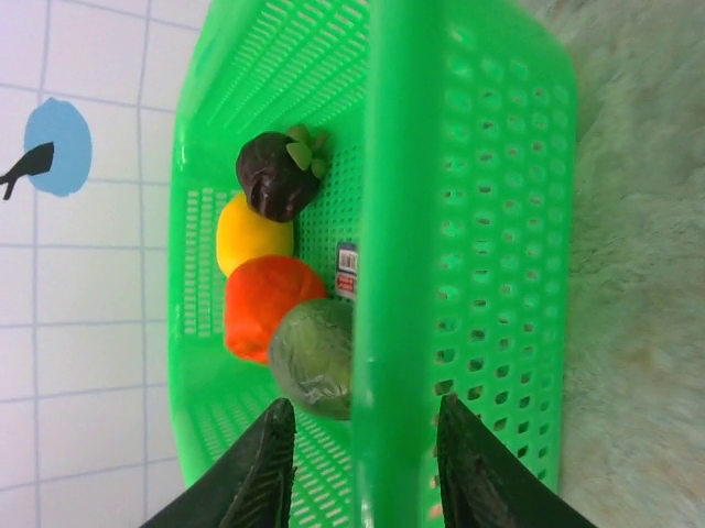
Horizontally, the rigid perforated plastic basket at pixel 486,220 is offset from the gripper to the right.
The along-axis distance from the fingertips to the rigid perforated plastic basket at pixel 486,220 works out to 34 millimetres.
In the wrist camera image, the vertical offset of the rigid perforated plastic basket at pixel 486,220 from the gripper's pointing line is 35 millimetres up.
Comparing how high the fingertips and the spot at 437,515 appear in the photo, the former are higher.
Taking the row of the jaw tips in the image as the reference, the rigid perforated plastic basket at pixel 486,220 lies above it.
